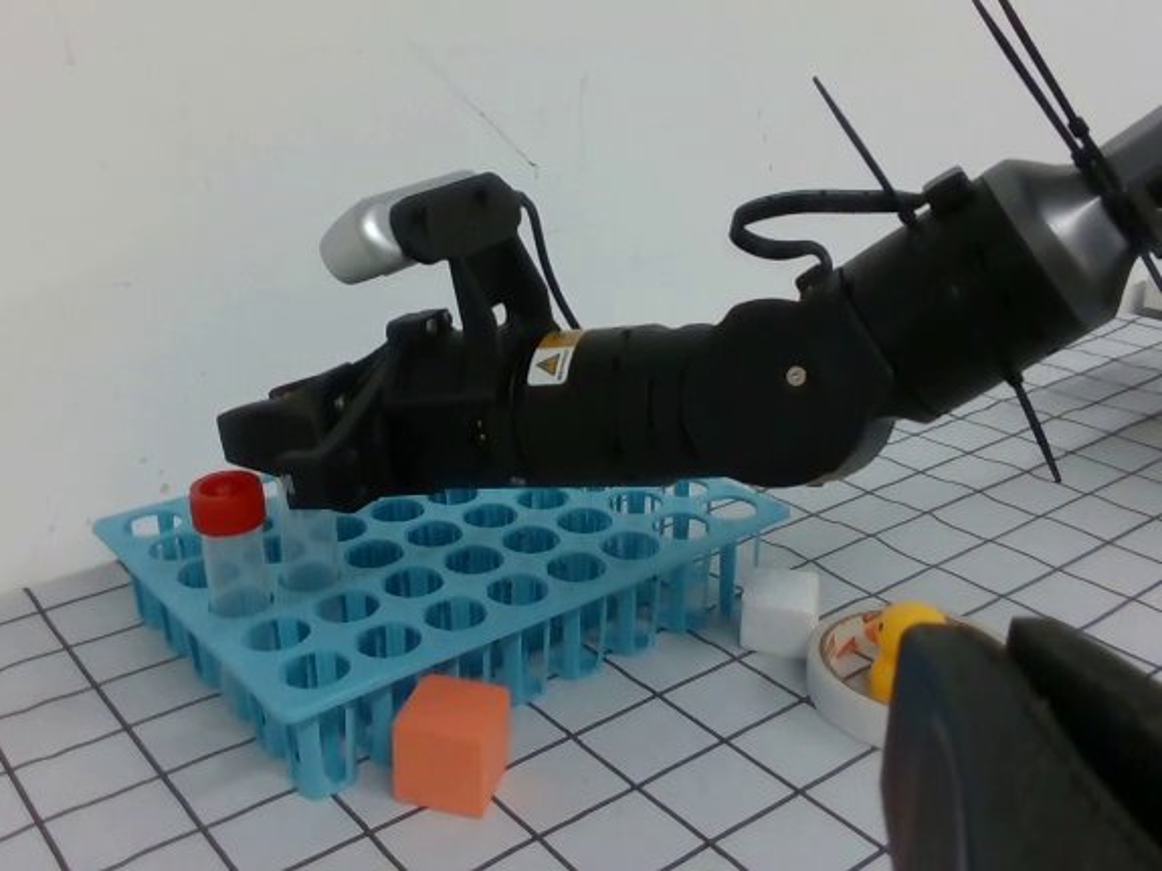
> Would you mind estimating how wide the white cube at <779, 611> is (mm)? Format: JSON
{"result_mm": 36}
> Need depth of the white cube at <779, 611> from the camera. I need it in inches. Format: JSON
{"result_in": 23.1}
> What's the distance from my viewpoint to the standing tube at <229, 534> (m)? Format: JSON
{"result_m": 0.497}
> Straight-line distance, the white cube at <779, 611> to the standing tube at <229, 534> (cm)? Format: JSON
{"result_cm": 26.0}
